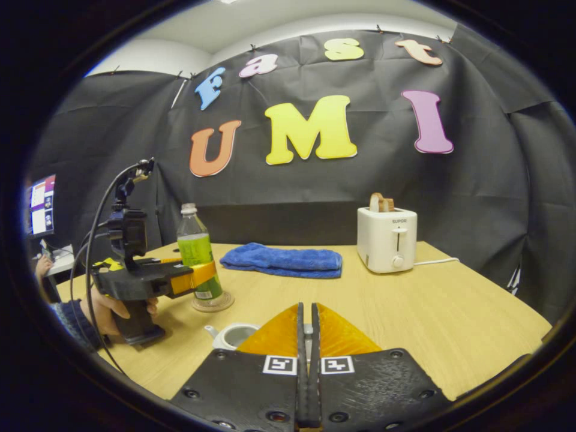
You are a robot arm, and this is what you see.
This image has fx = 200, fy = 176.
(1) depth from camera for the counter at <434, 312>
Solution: 0.206 m
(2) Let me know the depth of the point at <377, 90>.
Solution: 0.547 m
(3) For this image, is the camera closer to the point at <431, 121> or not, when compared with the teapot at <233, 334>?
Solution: Nope
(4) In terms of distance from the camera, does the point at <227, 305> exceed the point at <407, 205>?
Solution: Nope
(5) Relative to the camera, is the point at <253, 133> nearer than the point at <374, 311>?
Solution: Nope
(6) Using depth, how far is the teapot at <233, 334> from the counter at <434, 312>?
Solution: 0.306 m
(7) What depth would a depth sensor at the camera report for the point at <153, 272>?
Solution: 0.208 m
